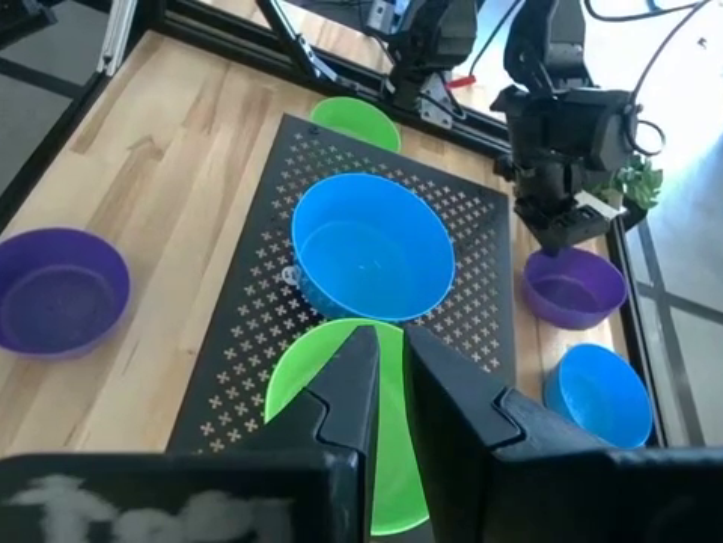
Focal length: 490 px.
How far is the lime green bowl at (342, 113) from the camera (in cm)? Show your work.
Actual span ≈ 11.2 cm
Edges: (317, 104), (398, 134)
Span in the image = √((398 − 317)² + (134 − 104)²) = 86 px
Depth = focal length × actual span / span in the image = 490 × 11.2 / 86 = 63.8 cm
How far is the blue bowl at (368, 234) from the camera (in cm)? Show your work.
Actual span ≈ 11.2 cm
Edges: (294, 248), (452, 248)
Span in the image = 452 − 294 = 158 px
Depth = focal length × actual span / span in the image = 490 × 11.2 / 158 = 34.7 cm
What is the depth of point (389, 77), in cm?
70.6
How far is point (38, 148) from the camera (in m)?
0.509
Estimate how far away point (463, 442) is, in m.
0.069
